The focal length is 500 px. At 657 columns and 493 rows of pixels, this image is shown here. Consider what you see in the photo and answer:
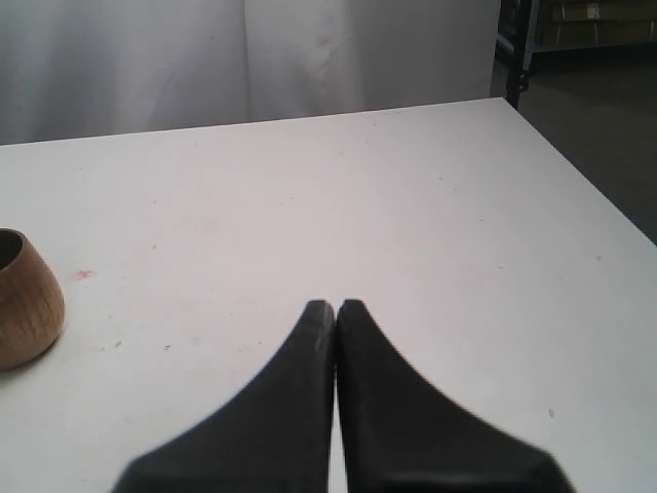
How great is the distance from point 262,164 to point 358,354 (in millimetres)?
495

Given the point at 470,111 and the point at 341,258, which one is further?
the point at 470,111

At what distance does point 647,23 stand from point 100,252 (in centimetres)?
267.2

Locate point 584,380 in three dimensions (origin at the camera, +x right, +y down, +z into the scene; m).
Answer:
(0.159, 0.096, 0.316)

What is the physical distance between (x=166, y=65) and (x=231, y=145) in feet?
1.049

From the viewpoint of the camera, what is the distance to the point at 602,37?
2.326 m

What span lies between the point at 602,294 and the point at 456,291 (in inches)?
4.12

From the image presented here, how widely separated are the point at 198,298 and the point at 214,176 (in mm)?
199

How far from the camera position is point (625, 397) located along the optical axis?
0.304 meters

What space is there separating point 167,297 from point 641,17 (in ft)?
8.684

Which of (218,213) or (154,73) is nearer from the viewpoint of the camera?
(218,213)

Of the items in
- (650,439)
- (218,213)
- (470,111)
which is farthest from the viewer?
(470,111)

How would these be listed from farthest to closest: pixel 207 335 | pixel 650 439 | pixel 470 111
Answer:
pixel 470 111 → pixel 207 335 → pixel 650 439

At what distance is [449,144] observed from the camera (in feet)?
1.937

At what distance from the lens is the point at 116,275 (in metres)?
0.423

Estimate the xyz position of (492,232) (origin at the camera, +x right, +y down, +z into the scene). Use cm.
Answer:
(14.4, 0.6, 44.5)

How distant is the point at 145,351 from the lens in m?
0.353

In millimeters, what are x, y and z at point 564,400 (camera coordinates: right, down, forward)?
(141, 104, 305)

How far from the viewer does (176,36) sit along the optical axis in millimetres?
825

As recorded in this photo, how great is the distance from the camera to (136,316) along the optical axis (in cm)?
38.1

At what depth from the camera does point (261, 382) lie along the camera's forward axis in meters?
0.083

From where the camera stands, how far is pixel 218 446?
0.209ft

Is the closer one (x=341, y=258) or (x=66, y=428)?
(x=66, y=428)
